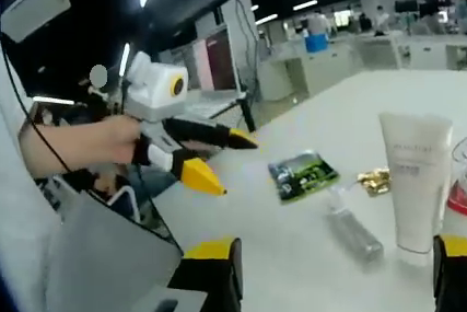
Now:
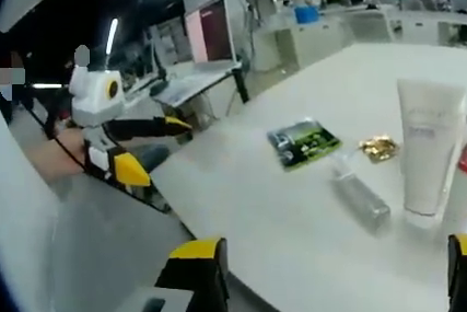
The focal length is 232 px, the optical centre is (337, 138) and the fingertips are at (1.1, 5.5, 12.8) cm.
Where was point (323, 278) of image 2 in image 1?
out of view
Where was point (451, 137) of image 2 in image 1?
[438, 174]
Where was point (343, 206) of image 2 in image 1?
[338, 242]
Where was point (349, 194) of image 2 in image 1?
[343, 230]
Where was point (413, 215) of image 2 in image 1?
[406, 252]
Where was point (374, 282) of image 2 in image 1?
out of view
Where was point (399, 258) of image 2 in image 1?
[391, 298]
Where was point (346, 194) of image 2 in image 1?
[340, 229]
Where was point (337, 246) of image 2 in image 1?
[328, 283]
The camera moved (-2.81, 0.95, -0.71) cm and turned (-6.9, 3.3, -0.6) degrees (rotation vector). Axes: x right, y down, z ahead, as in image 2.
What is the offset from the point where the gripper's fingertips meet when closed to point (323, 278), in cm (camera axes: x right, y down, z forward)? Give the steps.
In image 1: out of view, so can't triangulate
Depth ≈ 23.3 cm
Right of the camera ≈ -1.6 cm
Down from the camera ≈ 16.3 cm
From the fingertips = (right, down, depth) - fingertips = (-1.6, 16.3, 23.3) - (1.1, 5.5, 12.8) = (-2.7, 10.8, 10.5) cm
Between the fingers? no
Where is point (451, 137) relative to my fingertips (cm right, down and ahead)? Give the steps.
In image 1: (438, 174)
Lens distortion: too large to triangulate
Depth ≈ 18.7 cm
Right of the camera ≈ 10.0 cm
Down from the camera ≈ -0.1 cm
From the fingertips = (right, down, depth) - fingertips = (10.0, -0.1, 18.7) - (1.1, 5.5, 12.8) = (8.9, -5.6, 5.9) cm
Between the fingers? no
